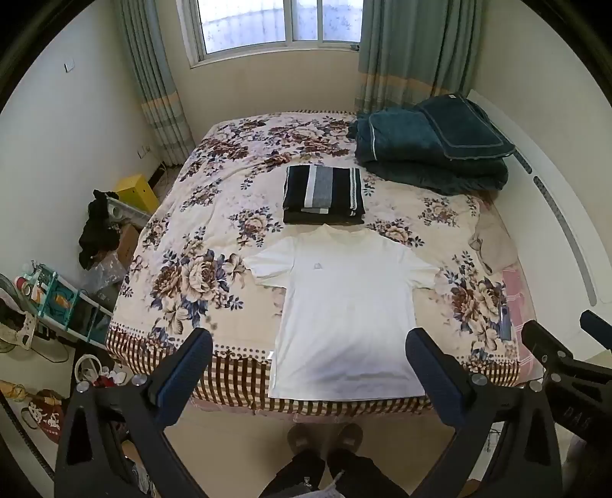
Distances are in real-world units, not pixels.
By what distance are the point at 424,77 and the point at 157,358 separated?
2306mm

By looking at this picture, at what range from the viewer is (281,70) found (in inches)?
54.33

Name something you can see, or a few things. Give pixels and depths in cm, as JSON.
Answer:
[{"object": "bed", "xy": [183, 268], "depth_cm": 84.7}, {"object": "white T-shirt", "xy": [346, 302], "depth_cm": 76.3}, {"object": "yellow box", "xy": [136, 191], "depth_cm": 143.1}]

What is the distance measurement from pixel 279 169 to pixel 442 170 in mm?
826

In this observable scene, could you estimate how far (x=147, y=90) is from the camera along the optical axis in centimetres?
127.4

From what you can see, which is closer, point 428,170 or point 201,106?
point 428,170

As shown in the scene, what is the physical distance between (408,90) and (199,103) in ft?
5.891

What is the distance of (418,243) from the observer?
0.900 m

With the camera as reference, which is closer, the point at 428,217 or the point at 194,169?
the point at 428,217

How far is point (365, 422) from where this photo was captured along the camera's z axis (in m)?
0.930

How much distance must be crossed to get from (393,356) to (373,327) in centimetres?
11.6

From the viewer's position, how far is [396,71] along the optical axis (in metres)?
1.223

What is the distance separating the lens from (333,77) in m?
1.404

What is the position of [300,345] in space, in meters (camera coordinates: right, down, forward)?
(-0.019, 0.263, 0.693)

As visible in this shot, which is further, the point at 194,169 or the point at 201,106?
the point at 201,106

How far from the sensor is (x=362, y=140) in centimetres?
110.2

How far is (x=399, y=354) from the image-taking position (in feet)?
2.140

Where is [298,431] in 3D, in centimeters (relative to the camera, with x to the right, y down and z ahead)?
(-3.8, 80.5, 89.1)
